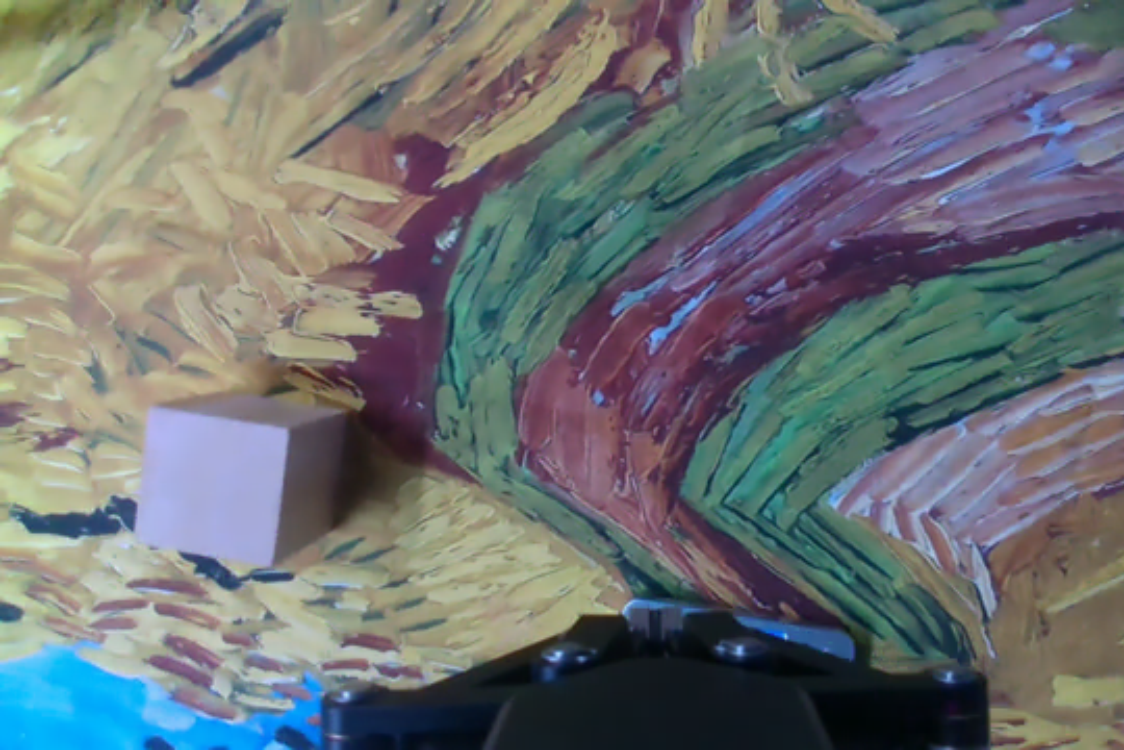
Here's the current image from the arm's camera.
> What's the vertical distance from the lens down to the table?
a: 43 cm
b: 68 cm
a
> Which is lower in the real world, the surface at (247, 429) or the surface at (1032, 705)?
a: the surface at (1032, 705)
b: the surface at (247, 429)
a
